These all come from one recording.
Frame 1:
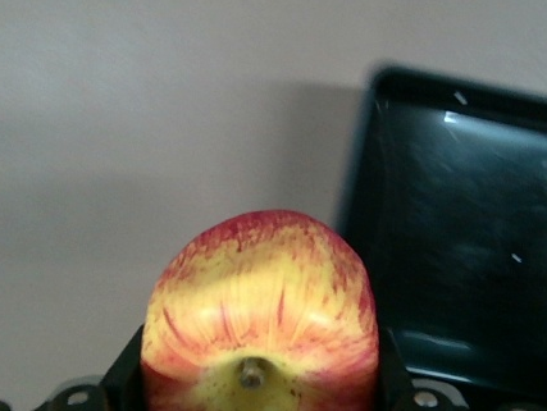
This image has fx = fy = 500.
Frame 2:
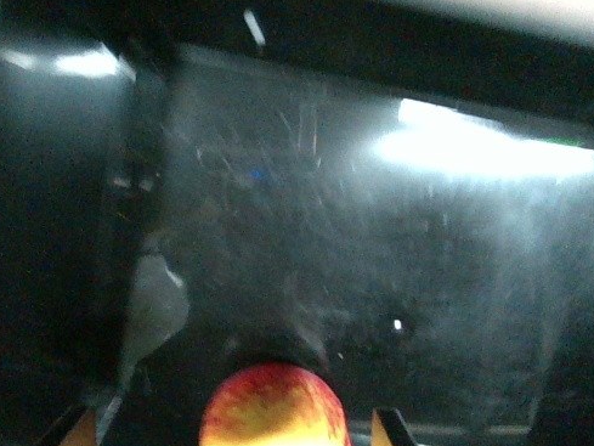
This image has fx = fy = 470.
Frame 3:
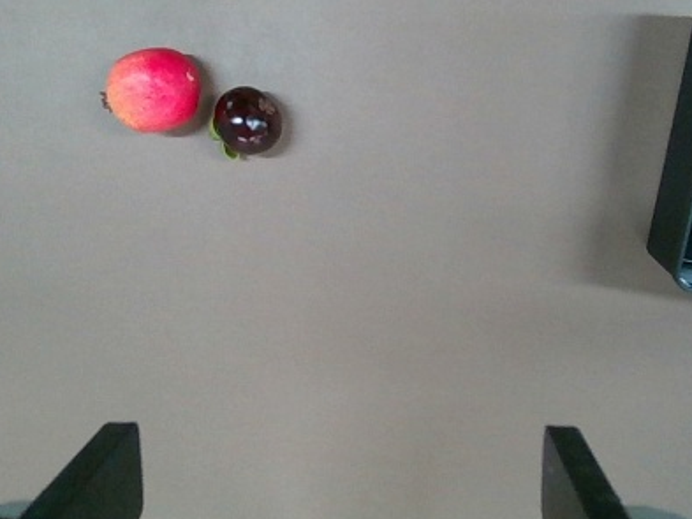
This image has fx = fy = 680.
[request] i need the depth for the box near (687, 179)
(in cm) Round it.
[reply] 53
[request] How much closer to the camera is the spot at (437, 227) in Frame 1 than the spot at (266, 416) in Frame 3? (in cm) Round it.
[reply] 30
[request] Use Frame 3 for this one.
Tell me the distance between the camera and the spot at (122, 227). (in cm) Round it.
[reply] 67
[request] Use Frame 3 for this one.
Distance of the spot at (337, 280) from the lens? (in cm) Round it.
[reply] 66
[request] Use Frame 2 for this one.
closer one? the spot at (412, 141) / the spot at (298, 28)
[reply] spot at (298, 28)
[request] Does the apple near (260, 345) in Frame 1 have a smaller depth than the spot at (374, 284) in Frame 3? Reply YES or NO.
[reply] YES
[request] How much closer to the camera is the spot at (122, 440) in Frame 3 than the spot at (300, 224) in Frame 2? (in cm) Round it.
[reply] 8
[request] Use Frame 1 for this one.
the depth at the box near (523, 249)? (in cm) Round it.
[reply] 39
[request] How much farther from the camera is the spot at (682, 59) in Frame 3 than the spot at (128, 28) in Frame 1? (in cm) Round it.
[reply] 21
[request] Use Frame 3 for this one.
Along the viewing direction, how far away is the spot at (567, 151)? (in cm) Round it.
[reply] 61
